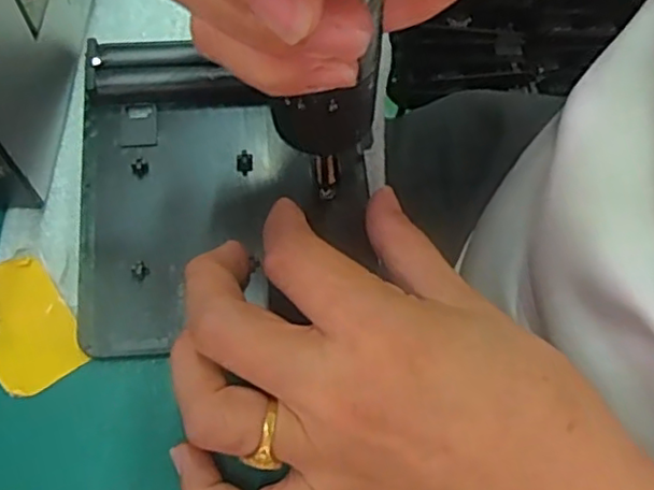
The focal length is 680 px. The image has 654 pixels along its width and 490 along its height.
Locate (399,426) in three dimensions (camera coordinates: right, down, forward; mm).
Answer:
(20, 51, 192)

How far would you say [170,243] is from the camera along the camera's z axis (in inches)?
10.15

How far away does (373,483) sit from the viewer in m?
0.204

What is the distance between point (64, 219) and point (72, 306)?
0.035 metres

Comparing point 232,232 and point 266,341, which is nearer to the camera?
point 266,341

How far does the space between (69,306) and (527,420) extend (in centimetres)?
16.1

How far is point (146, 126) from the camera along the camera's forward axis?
0.273 metres

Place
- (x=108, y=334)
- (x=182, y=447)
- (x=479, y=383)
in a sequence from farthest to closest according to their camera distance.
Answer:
(x=108, y=334) → (x=182, y=447) → (x=479, y=383)

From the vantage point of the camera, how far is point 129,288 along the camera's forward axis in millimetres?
249

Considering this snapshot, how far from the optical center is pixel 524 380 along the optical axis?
0.195m

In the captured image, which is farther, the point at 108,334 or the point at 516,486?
the point at 108,334

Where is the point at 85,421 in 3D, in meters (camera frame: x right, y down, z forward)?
(-0.084, 0.062, 0.234)

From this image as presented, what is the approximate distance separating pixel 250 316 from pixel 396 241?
68 millimetres

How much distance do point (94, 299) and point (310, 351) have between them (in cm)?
9.2

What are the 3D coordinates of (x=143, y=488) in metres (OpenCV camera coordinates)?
(-0.062, 0.082, 0.226)

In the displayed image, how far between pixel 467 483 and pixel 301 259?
0.263ft

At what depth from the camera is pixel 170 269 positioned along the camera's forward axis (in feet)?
0.832

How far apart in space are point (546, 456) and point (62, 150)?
0.207m

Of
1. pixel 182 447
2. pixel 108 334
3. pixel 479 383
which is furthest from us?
pixel 108 334

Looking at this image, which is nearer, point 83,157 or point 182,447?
point 182,447

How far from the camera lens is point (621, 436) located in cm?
19.5

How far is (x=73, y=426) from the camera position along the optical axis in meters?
0.233

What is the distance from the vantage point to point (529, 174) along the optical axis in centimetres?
38.0
